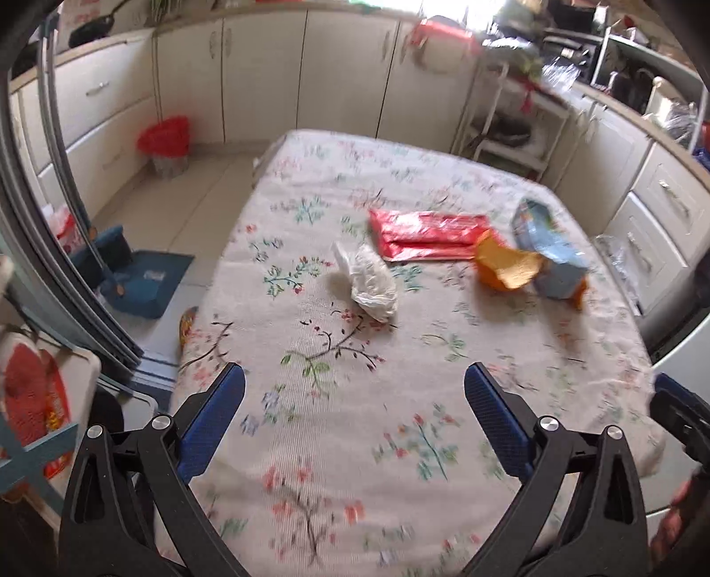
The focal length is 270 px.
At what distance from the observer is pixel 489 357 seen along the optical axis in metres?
0.176

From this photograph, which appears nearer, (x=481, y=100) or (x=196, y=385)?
(x=196, y=385)

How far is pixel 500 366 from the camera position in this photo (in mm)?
172

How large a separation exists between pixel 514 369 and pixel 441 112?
1201 millimetres

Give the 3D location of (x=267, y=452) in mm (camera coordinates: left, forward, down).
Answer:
(44, 118, 84)

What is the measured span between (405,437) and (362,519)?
5.3 cm

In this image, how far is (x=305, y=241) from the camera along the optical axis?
0.726 ft

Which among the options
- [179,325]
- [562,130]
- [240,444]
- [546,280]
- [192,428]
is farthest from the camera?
[562,130]

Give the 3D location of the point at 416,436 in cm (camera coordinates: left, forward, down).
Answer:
(-3.6, 13.6, 8.3)

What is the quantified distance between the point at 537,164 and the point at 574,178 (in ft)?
0.645

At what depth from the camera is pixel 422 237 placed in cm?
24.7

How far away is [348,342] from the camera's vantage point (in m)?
0.169

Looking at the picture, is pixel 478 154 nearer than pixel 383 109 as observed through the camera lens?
Yes

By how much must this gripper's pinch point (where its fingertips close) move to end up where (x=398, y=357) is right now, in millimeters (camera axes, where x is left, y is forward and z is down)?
(-29, 38, 9)

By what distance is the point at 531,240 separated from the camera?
23.6 cm

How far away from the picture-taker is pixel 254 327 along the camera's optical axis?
6.46 inches

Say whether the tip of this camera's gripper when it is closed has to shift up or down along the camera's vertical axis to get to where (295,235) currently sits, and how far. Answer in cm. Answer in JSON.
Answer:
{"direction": "up", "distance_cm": 7.9}

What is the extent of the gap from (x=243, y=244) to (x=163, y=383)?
1.712 feet

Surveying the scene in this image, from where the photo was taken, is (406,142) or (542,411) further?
(406,142)

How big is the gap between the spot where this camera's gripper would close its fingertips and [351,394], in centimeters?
3.1

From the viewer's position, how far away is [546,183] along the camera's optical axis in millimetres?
919

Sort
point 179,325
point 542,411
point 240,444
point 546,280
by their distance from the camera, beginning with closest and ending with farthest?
point 240,444 < point 542,411 < point 546,280 < point 179,325

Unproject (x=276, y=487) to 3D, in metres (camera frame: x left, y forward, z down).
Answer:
(0.038, 0.106, 0.099)

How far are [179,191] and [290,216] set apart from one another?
104.2cm

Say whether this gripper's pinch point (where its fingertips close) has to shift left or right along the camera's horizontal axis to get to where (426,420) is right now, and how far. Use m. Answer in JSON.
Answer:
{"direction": "right", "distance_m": 0.043}

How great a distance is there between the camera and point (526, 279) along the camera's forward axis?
0.212 metres

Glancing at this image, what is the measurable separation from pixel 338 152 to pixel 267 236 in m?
0.190
